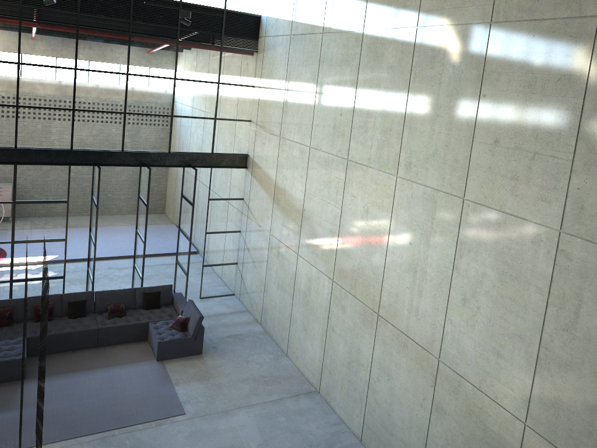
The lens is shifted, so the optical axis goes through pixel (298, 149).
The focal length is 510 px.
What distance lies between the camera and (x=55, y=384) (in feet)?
30.2

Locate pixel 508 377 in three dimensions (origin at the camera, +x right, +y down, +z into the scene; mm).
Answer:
(2488, 2697, 6057)

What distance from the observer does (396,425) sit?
7.80 m

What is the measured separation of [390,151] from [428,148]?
0.86m

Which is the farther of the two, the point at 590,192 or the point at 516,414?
the point at 516,414

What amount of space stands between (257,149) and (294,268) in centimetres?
328

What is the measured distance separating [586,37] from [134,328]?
9832 millimetres

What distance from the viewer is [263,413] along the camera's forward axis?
9.06 metres

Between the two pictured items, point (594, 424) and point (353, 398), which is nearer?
point (594, 424)

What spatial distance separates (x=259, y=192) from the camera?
1254cm

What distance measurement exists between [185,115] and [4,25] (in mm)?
4155

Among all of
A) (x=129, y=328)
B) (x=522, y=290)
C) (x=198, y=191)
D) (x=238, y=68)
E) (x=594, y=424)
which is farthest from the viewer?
(x=198, y=191)

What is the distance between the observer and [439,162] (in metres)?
7.17

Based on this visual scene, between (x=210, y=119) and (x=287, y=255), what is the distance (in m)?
3.92

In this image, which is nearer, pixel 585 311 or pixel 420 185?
pixel 585 311

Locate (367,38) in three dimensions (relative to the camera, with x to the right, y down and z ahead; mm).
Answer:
(1186, -1895, 8782)

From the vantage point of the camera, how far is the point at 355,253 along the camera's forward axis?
8.90 m

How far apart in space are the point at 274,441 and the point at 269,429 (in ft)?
1.03

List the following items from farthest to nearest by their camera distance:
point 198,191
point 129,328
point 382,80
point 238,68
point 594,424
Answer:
point 198,191
point 238,68
point 129,328
point 382,80
point 594,424

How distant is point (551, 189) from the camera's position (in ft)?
18.5

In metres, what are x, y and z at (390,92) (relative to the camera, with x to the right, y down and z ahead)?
(1.47, -0.91, 8.19)

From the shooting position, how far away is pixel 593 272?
5.21m

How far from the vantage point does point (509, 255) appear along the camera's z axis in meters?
6.10
